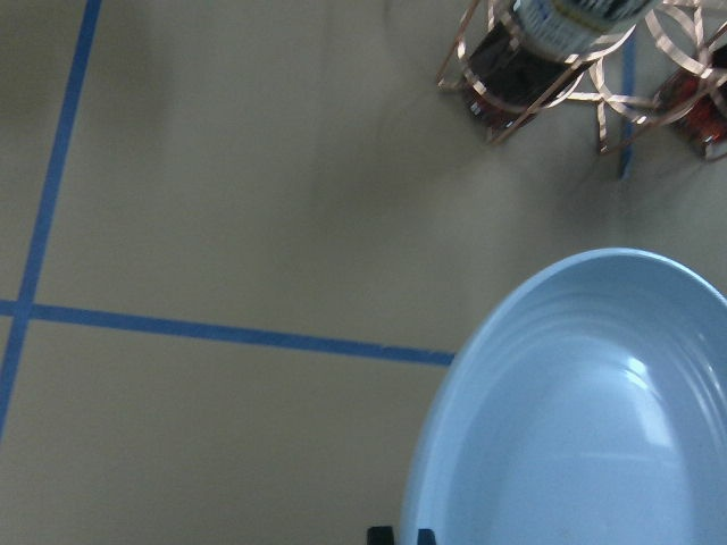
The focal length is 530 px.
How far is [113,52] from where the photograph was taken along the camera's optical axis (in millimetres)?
366

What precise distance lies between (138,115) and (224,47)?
0.078 m

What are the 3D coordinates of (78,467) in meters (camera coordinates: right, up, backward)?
(-0.177, -0.119, -0.328)

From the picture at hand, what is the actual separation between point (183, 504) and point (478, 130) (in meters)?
0.327

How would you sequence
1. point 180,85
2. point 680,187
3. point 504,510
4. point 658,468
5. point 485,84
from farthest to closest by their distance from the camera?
point 680,187, point 180,85, point 485,84, point 658,468, point 504,510

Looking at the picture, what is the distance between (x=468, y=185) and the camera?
0.385 metres

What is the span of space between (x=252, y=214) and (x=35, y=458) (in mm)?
204

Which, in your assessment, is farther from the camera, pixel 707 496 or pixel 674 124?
pixel 674 124

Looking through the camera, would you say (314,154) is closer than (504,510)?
No

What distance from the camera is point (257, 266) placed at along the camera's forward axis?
0.359 meters

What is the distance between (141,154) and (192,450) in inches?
7.85

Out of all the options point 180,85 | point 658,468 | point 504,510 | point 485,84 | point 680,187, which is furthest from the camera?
point 680,187

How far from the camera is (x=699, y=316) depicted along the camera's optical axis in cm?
22.6

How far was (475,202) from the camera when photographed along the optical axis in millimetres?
384

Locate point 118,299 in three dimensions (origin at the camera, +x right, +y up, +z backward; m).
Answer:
(-0.160, -0.015, -0.344)

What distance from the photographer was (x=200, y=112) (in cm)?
36.8

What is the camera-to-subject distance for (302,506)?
340 mm

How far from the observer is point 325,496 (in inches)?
13.49

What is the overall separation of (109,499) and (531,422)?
267 mm

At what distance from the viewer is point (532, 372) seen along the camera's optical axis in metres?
0.208

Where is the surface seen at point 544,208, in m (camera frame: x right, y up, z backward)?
(0.133, 0.050, -0.390)

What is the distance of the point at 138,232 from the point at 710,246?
419mm

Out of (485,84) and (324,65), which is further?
(324,65)
